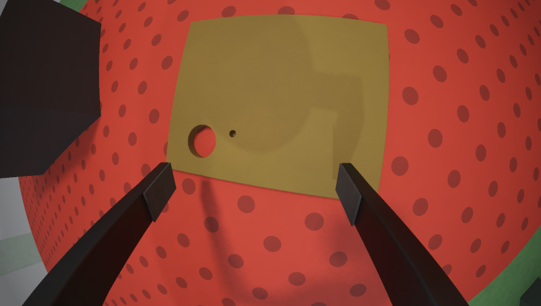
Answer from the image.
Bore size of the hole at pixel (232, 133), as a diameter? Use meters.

0.005

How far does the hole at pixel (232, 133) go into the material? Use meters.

0.006

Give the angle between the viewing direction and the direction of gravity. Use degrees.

13

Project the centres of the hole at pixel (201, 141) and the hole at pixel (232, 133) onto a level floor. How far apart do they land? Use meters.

0.026

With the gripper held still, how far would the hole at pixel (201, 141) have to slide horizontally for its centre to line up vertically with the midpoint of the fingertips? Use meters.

0.053

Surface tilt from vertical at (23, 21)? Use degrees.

0

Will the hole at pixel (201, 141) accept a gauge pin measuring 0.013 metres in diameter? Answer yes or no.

yes

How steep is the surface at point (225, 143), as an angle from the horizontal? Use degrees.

0

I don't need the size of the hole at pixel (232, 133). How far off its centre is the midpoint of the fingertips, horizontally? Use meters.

0.036

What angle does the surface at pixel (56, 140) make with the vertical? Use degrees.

0

